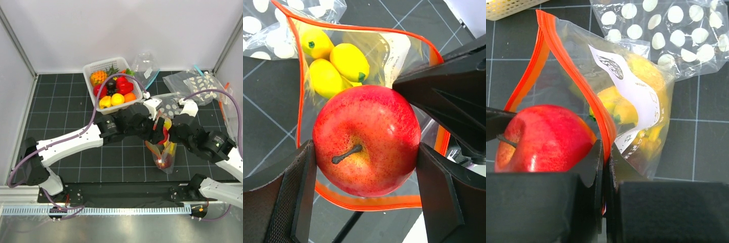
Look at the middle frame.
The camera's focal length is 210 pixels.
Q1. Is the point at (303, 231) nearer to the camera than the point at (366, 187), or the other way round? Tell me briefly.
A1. the point at (303, 231)

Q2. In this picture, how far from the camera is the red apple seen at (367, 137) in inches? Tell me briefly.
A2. About 4.9 inches from the camera.

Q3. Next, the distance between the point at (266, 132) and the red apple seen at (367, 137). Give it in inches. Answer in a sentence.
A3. That's roughly 10.4 inches.

